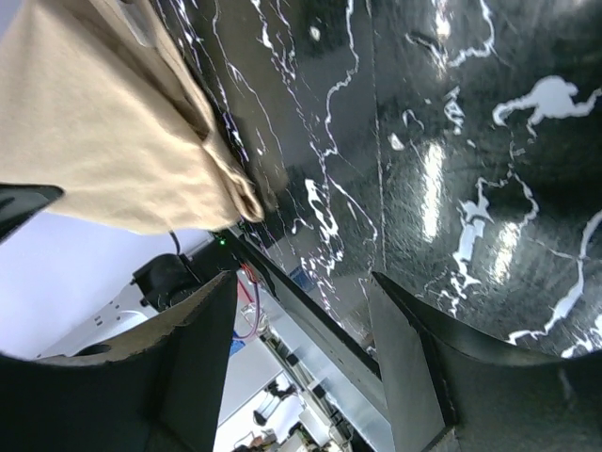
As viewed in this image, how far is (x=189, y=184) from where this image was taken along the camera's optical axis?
0.327m

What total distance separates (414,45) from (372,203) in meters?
0.081

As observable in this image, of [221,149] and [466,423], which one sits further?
[221,149]

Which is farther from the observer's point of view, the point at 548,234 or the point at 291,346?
the point at 291,346

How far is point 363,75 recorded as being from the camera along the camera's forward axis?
125 millimetres

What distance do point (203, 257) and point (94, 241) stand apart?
349mm

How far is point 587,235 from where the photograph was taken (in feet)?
0.308

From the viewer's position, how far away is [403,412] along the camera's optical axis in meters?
0.097

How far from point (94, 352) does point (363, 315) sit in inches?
9.44

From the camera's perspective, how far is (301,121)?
7.05 inches

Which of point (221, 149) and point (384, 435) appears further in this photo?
point (384, 435)

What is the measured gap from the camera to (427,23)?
0.308 ft

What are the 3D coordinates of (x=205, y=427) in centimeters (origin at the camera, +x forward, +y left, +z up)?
(10.2, 2.8, -5.5)

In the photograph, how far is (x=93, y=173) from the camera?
31.8 cm

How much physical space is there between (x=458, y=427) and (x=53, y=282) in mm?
863

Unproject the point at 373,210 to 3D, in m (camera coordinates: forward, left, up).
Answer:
(0.176, -0.033, 0.009)

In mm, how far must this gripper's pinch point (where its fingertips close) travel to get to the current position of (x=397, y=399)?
61

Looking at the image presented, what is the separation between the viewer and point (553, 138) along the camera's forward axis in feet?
0.282

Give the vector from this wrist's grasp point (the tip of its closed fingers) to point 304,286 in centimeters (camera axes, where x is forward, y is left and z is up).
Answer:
(24.5, -0.1, -4.1)

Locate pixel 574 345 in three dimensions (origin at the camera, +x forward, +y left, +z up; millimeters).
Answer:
(121, -90, -38)

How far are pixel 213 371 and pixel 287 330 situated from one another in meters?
0.627

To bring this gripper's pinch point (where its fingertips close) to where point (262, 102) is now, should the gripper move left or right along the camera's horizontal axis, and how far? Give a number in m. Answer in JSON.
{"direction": "left", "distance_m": 0.021}

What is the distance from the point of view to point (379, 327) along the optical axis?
12.6 centimetres

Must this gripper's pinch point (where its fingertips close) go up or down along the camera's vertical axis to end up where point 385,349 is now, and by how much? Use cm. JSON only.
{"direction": "down", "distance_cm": 1.9}

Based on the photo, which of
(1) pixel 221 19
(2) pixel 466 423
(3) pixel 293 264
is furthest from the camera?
(3) pixel 293 264

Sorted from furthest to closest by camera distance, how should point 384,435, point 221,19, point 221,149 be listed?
point 384,435, point 221,149, point 221,19

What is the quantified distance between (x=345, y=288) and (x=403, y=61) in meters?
0.199
